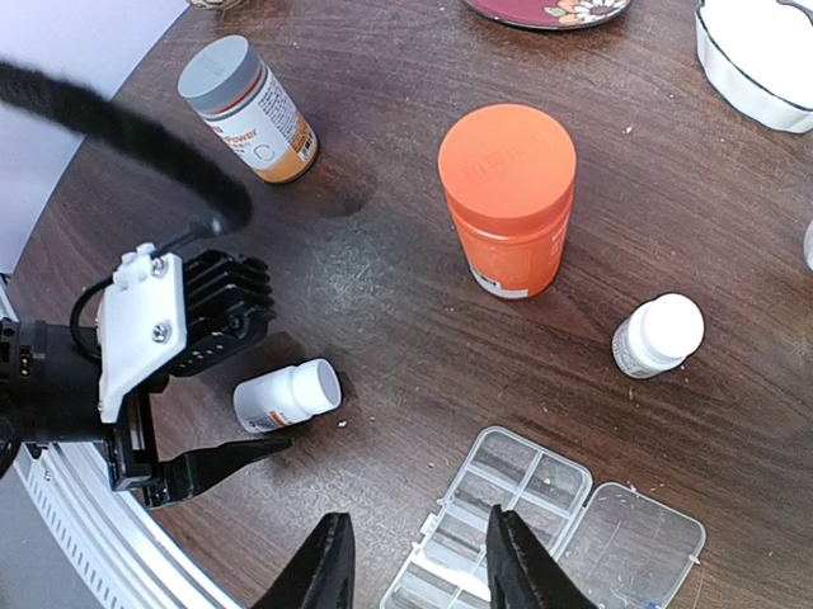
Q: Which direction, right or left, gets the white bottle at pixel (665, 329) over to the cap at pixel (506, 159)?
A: left
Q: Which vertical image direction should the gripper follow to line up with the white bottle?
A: up
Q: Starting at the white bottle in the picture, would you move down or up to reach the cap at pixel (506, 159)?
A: up
